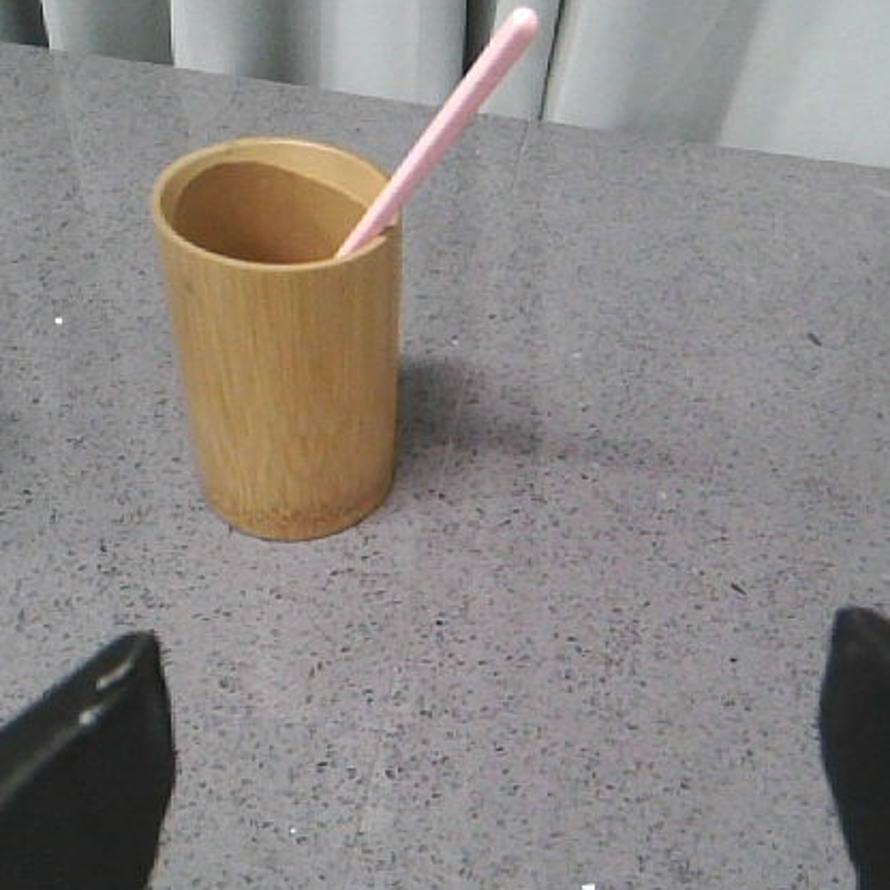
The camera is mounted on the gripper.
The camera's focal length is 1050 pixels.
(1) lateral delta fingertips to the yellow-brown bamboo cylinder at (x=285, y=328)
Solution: Left: 69 millimeters
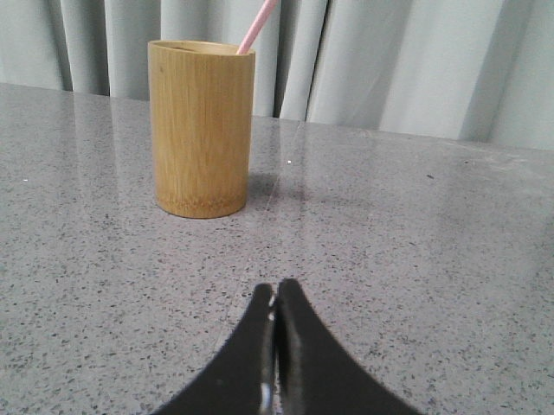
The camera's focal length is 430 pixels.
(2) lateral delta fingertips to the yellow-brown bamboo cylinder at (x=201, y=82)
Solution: Left: 55 millimeters
